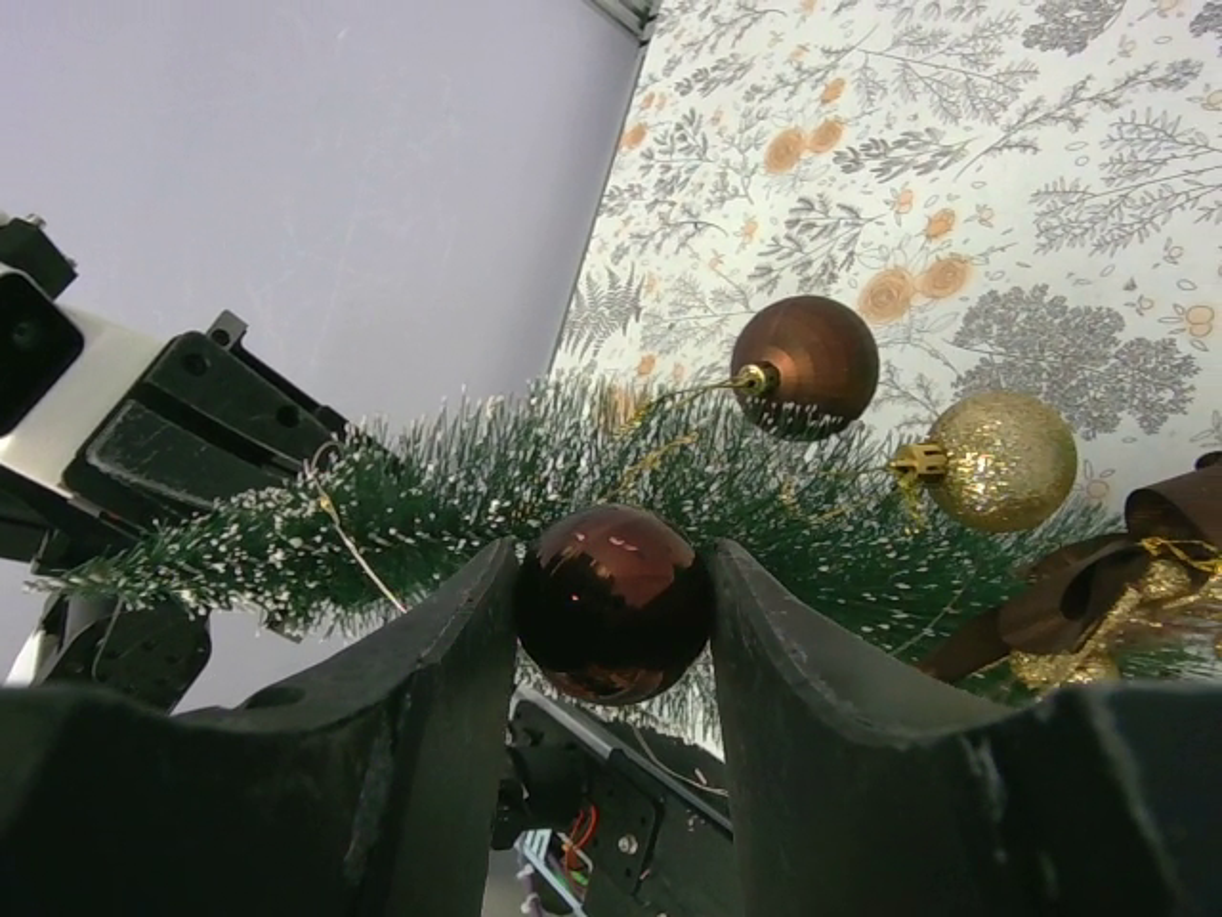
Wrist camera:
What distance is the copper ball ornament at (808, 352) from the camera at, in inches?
9.0 in
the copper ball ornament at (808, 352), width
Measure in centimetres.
4.6 cm
